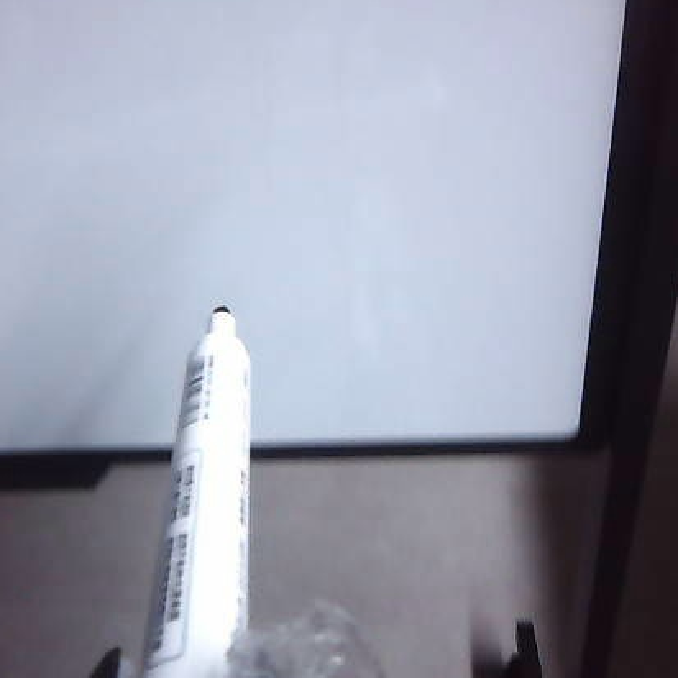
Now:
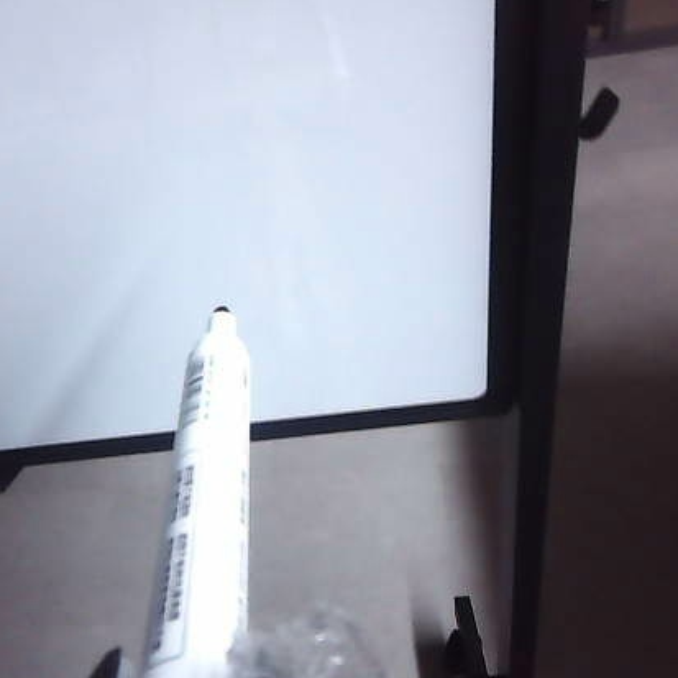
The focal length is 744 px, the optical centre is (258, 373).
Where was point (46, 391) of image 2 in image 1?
[141, 397]
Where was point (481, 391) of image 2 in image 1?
[572, 430]
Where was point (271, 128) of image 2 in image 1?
[382, 161]
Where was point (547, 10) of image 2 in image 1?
[675, 60]
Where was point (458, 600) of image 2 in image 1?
[521, 625]
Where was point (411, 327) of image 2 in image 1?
[504, 360]
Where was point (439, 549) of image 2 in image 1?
[502, 573]
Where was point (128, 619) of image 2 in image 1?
hidden
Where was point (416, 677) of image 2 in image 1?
out of view
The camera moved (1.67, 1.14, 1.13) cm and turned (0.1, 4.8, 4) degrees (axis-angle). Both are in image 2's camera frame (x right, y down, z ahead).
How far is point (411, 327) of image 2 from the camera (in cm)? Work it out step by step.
In image 1: (504, 360)
Lens distortion: small
With the camera's turn undone = (504, 360) rotated by (-0.1, -4.8, -4) degrees = (435, 347)
Disparity in x = 435 - 411 = 24 px
Pixels from centre = 435 - 258 = 177 px
Depth = (focal length * move right - pixels from centre * move ahead) / disparity = (744 * 1.67 - 177 * 1.13) / 24 = (1242.48 - 200.01) / 24 = 1042.47 / 24 = 43.4 cm
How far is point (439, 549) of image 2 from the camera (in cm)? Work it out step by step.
In image 1: (502, 573)
Lens distortion: small
With the camera's turn undone = (502, 573) rotated by (-0.1, -4.8, -4) degrees = (448, 555)
Disparity in x = 448 - 439 = 9 px, too small to triangulate
Depth ~ 125.7 cm
